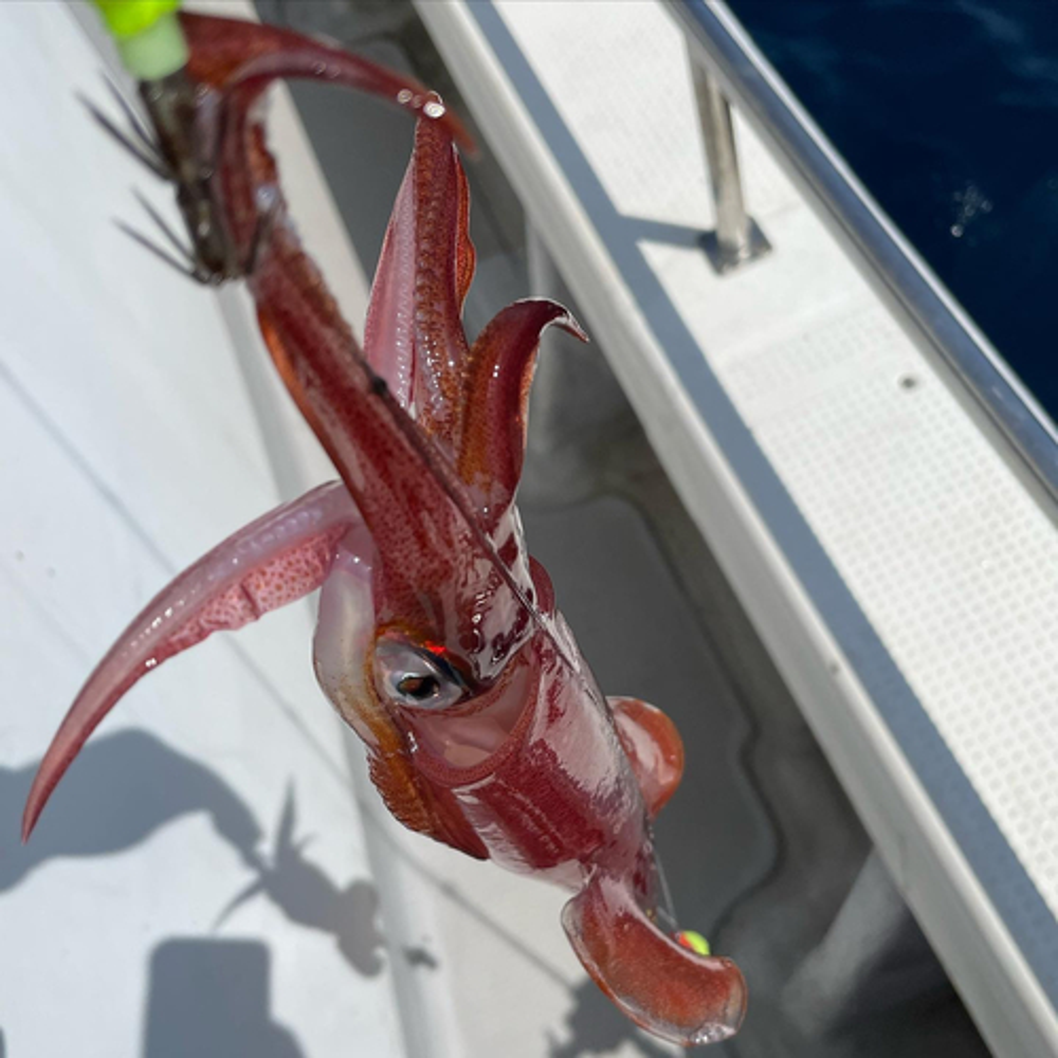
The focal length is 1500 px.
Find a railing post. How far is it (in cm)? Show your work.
Pixel: (724, 180)
Edges: (690, 56), (739, 265)
Span in pixels = sqrt((739 - 690)^2 + (265 - 56)^2) = 215 px
Actual span ≈ 15.3 cm
Depth = focal length * actual span / span in pixels = 1500 * 15.3 / 215 = 106.7 cm
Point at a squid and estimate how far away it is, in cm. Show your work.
Pixel: (430, 559)
Edges: (210, 26), (676, 1042)
Span in pixels = sqrt((676 - 210)^2 + (1042 - 26)^2) = 1118 px
Actual span ≈ 32.3 cm
Depth = focal length * actual span / span in pixels = 1500 * 32.3 / 1118 = 43.3 cm
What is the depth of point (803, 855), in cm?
139.6
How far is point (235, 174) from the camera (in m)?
0.328
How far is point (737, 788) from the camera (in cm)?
144.4
